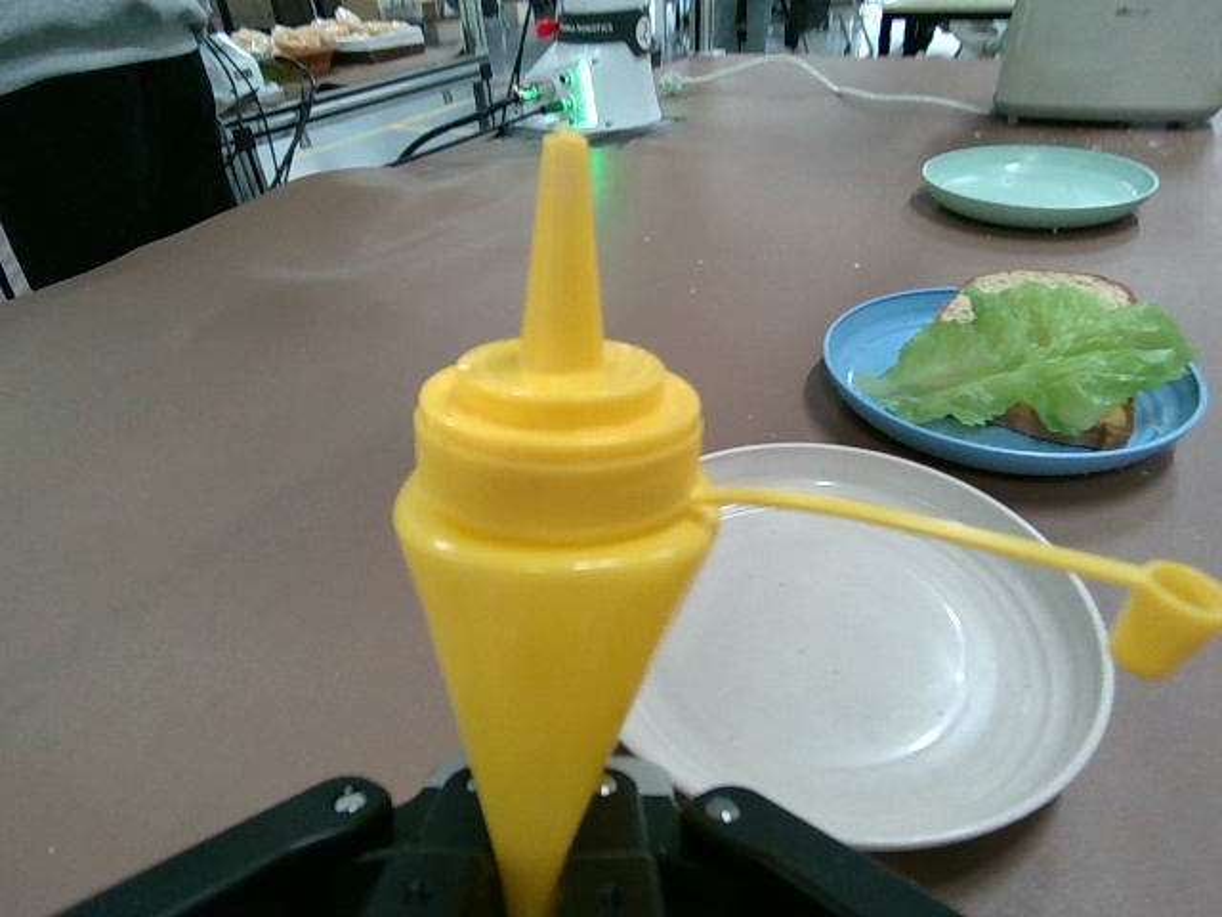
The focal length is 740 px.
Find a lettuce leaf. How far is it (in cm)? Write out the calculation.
Pixel: (1051, 348)
Opposite edges: (904, 347), (1186, 369)
Apparent span = √((1186 - 904)² + (369 - 347)²) = 283 px
True span ≈ 14.2 cm
Depth = focal length × true span / apparent span = 740 × 14.2 / 283 = 37.1 cm
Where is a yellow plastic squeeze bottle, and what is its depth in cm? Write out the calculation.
Pixel: (554, 530)
Opposite edges: (414, 469), (686, 586)
Apparent span = √((686 - 414)² + (586 - 469)²) = 296 px
True span ≈ 3.7 cm
Depth = focal length × true span / apparent span = 740 × 3.7 / 296 = 9.2 cm
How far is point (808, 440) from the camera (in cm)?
41.4
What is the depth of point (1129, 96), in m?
0.88
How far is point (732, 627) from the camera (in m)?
0.30
